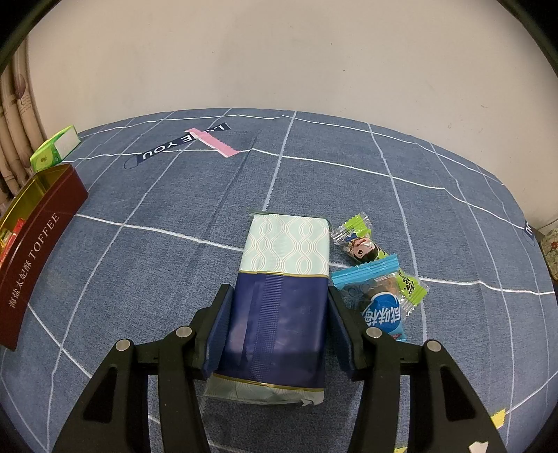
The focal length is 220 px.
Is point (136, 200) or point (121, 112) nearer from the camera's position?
point (136, 200)

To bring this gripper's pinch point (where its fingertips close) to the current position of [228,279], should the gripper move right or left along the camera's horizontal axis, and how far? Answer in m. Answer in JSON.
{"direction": "left", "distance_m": 0.032}

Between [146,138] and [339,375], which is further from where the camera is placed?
[146,138]

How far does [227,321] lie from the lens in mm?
99

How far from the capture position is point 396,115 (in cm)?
28.5

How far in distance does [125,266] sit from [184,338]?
104mm

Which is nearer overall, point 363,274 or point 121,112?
point 363,274

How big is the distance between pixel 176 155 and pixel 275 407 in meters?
0.27

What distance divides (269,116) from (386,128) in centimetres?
20.1

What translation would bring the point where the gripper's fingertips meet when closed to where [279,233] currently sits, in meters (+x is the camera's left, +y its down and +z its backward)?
(0.001, -0.039, -0.005)

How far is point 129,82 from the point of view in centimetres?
30.3

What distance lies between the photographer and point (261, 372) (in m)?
0.09

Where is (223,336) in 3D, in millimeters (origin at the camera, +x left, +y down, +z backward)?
(25, 45, -88)

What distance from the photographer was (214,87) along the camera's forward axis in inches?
12.41

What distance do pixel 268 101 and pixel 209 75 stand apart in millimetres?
126

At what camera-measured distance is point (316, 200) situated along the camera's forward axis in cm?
18.0

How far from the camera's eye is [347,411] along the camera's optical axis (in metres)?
0.08

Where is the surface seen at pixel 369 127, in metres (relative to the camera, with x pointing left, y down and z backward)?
(-0.148, -0.179, -0.297)

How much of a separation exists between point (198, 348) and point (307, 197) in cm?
14.7

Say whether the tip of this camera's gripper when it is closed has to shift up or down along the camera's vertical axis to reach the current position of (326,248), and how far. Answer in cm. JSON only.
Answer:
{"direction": "up", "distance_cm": 2.9}

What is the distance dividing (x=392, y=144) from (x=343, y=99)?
0.369 feet

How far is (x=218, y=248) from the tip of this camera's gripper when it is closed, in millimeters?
54

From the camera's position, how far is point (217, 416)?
0.08m

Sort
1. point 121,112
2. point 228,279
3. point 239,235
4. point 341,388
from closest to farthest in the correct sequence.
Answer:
point 341,388, point 228,279, point 239,235, point 121,112

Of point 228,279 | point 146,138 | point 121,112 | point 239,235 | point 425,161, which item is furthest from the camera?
point 121,112

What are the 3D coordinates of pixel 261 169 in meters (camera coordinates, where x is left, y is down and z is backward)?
(0.017, -0.066, -0.206)

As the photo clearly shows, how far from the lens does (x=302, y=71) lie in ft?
0.90
